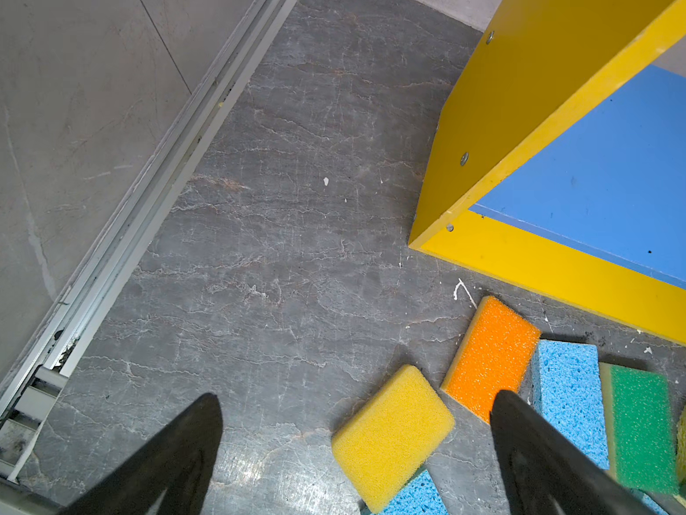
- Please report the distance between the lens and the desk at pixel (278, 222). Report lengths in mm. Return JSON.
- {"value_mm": 357}
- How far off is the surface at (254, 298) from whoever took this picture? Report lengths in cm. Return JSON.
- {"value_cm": 33.8}
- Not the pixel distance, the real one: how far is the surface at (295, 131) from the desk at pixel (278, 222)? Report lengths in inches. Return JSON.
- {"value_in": 4.7}
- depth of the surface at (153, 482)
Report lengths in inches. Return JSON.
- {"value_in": 2.8}
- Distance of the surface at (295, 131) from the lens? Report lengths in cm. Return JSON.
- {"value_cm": 38.3}
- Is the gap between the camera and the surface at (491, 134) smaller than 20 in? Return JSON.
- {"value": true}
